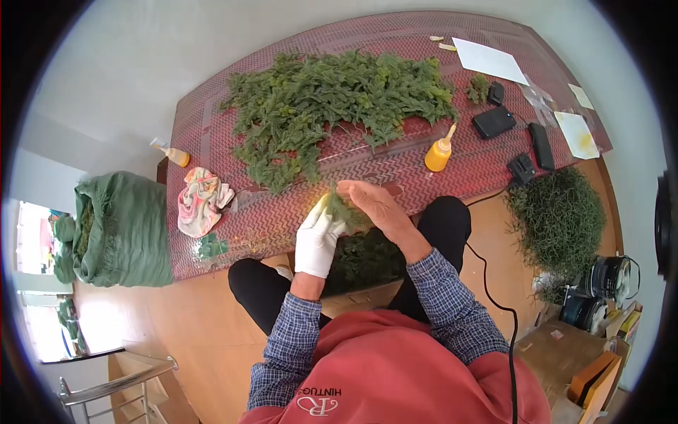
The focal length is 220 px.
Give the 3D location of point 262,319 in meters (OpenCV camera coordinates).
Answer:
(-0.199, 0.237, 0.484)

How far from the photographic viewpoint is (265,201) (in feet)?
1.89

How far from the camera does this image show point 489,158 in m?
0.49

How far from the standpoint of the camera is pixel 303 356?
13.78 inches

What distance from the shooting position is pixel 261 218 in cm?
57.2

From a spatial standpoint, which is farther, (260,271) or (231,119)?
(231,119)

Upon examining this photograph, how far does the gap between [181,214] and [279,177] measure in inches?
17.11

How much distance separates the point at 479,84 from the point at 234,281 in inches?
36.65

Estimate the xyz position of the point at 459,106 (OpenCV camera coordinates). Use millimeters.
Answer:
(357, -357, 515)

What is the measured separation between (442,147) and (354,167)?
22.9cm

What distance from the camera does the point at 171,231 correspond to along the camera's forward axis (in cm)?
65.3

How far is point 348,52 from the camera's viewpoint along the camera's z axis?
454mm

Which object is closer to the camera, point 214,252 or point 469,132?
point 469,132

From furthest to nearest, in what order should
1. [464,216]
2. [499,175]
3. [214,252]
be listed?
1. [214,252]
2. [499,175]
3. [464,216]

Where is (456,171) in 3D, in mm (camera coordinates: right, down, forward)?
(301, -139, 501)

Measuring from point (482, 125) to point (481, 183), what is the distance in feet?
0.59

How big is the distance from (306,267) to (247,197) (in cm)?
34.9

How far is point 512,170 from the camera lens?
0.46 m

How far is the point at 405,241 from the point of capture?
13.21 inches

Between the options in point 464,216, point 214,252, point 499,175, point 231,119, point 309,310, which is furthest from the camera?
point 231,119

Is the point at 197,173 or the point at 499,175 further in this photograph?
the point at 197,173

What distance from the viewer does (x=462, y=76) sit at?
1.718ft

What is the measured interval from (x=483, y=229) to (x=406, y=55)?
85.6cm
